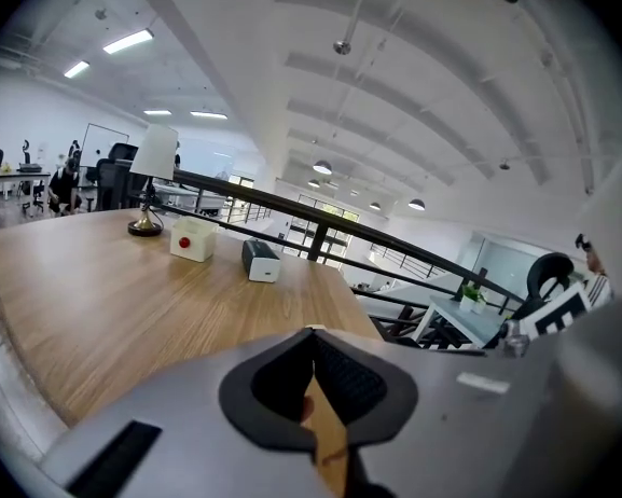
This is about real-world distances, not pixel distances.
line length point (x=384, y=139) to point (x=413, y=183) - 1.98 m
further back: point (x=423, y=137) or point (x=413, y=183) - point (x=413, y=183)
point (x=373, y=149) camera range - 4.03 m
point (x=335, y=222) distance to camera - 0.87 m
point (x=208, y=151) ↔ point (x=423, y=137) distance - 5.64 m
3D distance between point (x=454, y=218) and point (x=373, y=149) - 3.17 m
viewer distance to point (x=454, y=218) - 3.97 m
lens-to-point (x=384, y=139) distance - 3.55 m
